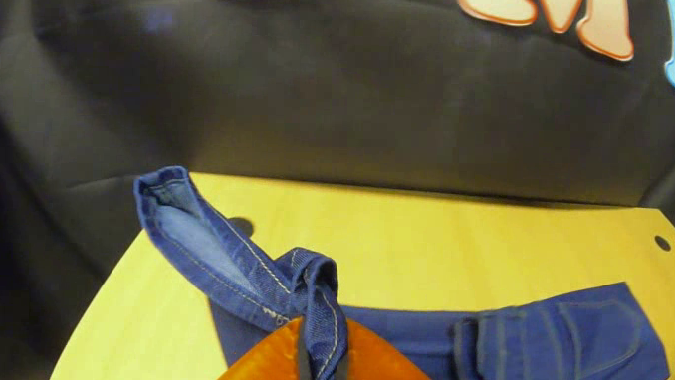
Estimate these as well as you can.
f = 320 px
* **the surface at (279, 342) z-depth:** 12 cm
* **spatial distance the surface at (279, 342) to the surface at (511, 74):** 43 cm
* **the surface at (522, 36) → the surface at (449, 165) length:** 25 cm
